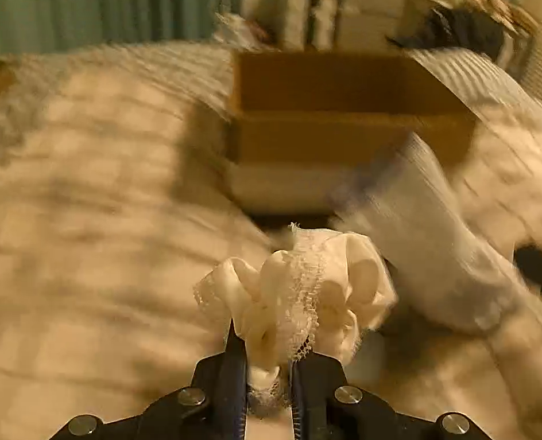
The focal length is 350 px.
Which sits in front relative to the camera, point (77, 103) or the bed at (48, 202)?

The bed at (48, 202) is the nearer one.

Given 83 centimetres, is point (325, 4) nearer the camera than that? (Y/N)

N

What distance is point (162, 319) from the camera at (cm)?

I'd estimate 17.8 centimetres.

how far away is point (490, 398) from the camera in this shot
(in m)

Depth: 0.146 metres.

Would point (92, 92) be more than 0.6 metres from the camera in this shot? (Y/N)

N

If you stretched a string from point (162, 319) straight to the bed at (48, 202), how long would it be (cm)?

Straight line: 14.3 centimetres.

